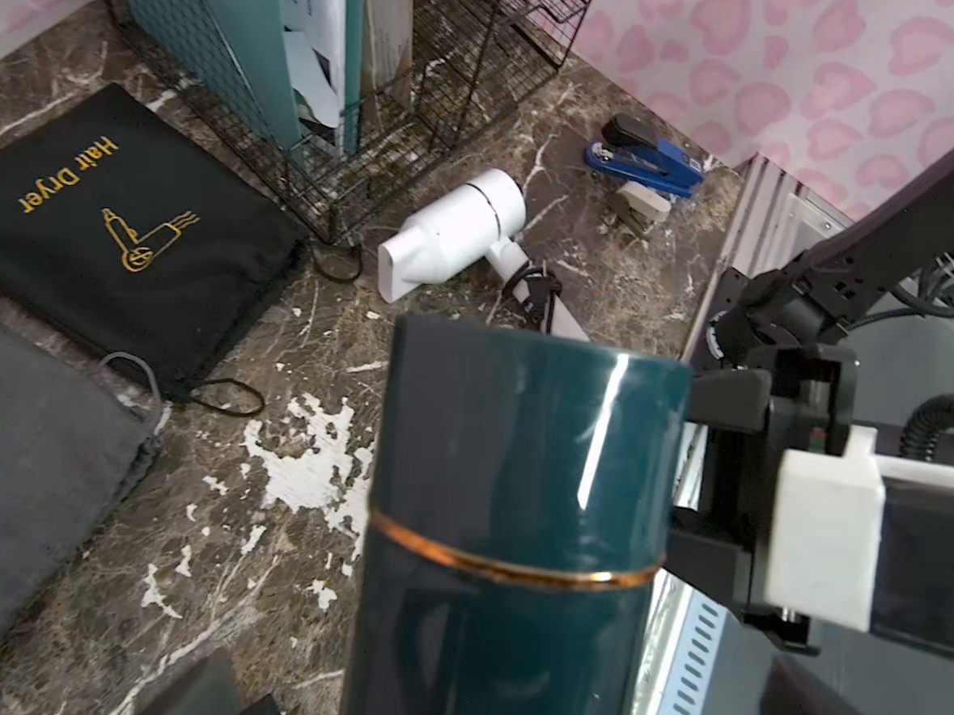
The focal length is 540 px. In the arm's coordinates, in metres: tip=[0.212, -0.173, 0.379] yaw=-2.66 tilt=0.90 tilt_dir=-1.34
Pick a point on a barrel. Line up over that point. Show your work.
Barrel: pixel (508, 561)
Spot straight below the gripper: (493, 680)
Error right in the picture ≈ -0.002 m
Error up in the picture ≈ 0.017 m
Picture right, in the arm's axes = (cos(yaw), sin(yaw)) = (cos(-2.66), sin(-2.66)) = (-0.886, -0.463)
Picture up, in the arm's axes = (-sin(yaw), cos(yaw)) = (0.463, -0.886)
Move = error right * picture right + error up * picture up = -0.002 * (-0.886, -0.463) + 0.017 * (0.463, -0.886) = (0.010, -0.014) m
Target = tip + move = (0.212, -0.173) + (0.010, -0.014) = (0.222, -0.187) m
Length of the move = sqrt(0.010^2 + (-0.014)^2) = 0.017 m
Already lined up (within 0.02 m)? 0.017 < 0.02, so yes
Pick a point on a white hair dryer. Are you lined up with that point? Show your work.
White hair dryer: pixel (457, 234)
Spot straight below the gripper: (493, 680)
Error right in the picture ≈ 0.061 m (as if seen from straight overhead; perspective puts the point's pixel left of the landing spot)
Error up in the picture ≈ 0.312 m
Picture right, in the arm's axes = (cos(yaw), sin(yaw)) = (cos(-2.66), sin(-2.66)) = (-0.886, -0.463)
Picture up, in the arm's axes = (-sin(yaw), cos(yaw)) = (0.463, -0.886)
Move = error right * picture right + error up * picture up = 0.061 * (-0.886, -0.463) + 0.312 * (0.463, -0.886) = (0.090, -0.305) m
Target = tip + move = (0.212, -0.173) + (0.090, -0.305) = (0.302, -0.478) m
Length of the move = sqrt(0.090^2 + (-0.305)^2) = 0.318 m
Lined up (within 0.02 m)? 0.318 >= 0.02, so no
